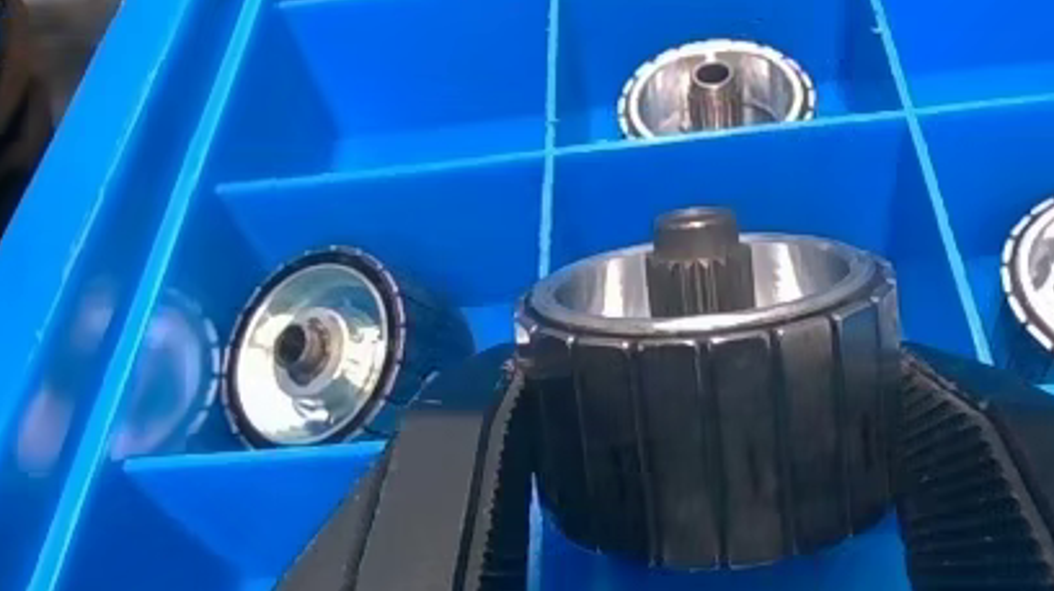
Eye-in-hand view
Q: Depth of the ribbed silver metal roller at <714, 367> from the viewer? In inches, please. Tell me briefly.
A: 3 inches.
